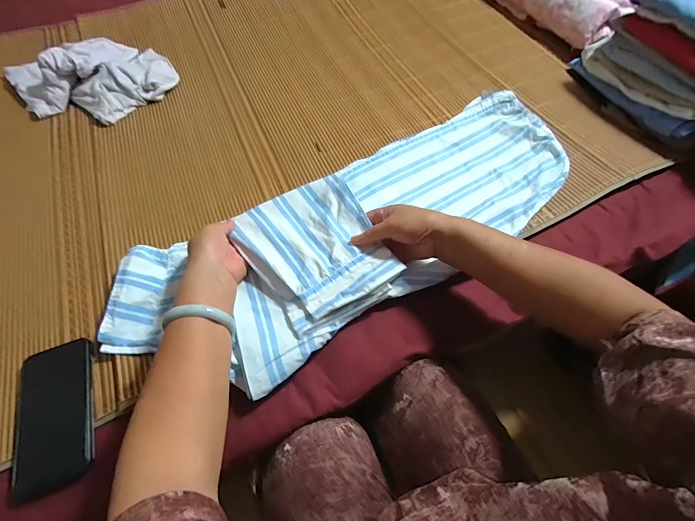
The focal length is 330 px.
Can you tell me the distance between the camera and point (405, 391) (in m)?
0.436

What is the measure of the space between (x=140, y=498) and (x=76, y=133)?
671 millimetres

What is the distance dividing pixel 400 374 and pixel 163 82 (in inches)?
28.75

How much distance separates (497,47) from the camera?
768 millimetres

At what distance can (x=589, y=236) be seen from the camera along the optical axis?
50.6 cm

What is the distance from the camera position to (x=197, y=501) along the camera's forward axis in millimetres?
258

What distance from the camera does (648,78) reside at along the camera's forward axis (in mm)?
570

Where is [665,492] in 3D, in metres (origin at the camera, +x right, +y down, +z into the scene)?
(0.183, 0.134, 0.190)

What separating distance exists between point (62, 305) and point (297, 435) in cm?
37.8

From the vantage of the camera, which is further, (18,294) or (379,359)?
(18,294)

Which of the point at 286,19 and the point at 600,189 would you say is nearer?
the point at 600,189

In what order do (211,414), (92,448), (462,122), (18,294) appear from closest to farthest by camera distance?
(211,414) < (92,448) < (18,294) < (462,122)

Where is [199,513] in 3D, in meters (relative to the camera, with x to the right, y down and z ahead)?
(-0.113, 0.193, 0.252)

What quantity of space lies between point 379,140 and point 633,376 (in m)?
0.517

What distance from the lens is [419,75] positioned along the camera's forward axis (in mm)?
720

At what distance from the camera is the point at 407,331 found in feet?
1.474

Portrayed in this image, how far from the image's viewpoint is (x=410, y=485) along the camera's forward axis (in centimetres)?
43.5

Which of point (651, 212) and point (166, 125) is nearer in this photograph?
point (651, 212)

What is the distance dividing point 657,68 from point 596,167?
20.6cm

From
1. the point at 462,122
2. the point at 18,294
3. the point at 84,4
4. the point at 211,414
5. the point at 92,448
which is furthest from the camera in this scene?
the point at 84,4

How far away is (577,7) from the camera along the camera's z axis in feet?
2.273

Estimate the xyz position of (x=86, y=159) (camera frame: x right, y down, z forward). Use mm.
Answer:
(-469, -181, 592)

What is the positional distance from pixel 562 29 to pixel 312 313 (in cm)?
82.2
